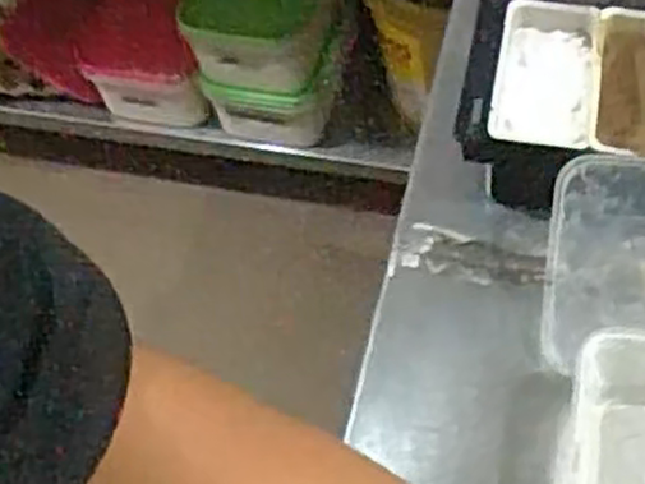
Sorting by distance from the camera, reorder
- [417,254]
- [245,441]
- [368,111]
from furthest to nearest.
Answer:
[368,111], [417,254], [245,441]

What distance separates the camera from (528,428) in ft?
2.185

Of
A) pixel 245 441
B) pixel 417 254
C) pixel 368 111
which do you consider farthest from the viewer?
pixel 368 111

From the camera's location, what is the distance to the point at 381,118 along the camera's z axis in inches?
53.62

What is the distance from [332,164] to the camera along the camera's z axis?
1.475m

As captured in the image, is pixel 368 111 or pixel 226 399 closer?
pixel 226 399

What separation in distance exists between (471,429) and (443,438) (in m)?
0.020

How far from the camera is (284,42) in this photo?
4.103 ft

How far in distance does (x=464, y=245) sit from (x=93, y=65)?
813mm

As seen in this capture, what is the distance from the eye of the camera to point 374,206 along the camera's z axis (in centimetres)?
155.9

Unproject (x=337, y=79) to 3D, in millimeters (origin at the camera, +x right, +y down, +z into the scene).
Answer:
(21, -215, 1304)

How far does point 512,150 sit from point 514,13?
0.385 ft

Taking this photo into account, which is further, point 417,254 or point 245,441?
point 417,254

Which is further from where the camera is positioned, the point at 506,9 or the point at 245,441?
the point at 506,9

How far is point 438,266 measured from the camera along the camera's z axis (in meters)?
0.730

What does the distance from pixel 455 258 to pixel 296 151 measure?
752 millimetres

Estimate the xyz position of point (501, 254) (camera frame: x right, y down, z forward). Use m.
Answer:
(0.133, 0.010, 0.727)

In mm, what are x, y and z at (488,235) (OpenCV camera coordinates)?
(126, -5, 739)

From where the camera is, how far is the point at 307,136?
1.406 meters

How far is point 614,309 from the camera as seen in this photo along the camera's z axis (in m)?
0.673

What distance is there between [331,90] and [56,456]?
0.995 m

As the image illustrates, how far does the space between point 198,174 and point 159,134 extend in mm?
114

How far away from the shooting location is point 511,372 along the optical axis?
686 mm
